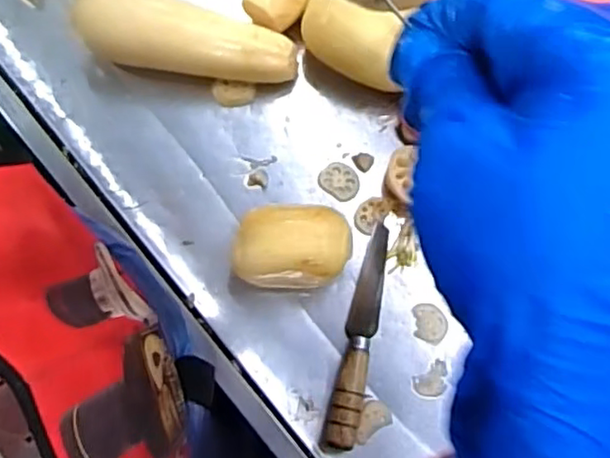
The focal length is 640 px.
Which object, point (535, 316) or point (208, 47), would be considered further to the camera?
point (208, 47)

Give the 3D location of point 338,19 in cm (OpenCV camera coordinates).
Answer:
(3.0, -18.9, 58.4)

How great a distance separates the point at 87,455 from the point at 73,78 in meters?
0.49

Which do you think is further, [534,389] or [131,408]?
[131,408]

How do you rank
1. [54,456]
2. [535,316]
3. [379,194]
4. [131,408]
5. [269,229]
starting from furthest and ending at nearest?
[379,194] > [269,229] > [131,408] > [54,456] > [535,316]

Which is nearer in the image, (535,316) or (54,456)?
(535,316)

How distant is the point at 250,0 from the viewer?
604 mm

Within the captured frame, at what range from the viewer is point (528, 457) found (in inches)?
5.95

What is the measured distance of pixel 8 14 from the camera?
64.3 centimetres

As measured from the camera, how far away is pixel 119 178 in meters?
0.60

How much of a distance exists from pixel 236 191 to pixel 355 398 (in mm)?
219

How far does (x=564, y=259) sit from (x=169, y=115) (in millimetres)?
529

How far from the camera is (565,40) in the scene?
0.497ft

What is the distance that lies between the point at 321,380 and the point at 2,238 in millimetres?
359

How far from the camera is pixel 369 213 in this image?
600 mm

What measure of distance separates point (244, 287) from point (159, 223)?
0.10m

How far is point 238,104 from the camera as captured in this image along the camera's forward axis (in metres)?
0.63

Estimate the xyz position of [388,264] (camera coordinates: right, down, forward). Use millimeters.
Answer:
(77, 33, 589)

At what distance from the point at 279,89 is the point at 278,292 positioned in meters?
0.20

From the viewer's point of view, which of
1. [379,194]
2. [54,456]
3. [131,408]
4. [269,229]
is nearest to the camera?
[54,456]

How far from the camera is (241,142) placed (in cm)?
61.8

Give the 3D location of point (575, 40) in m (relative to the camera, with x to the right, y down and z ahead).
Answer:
(0.062, -0.043, 0.150)

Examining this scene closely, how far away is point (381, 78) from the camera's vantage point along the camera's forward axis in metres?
0.60
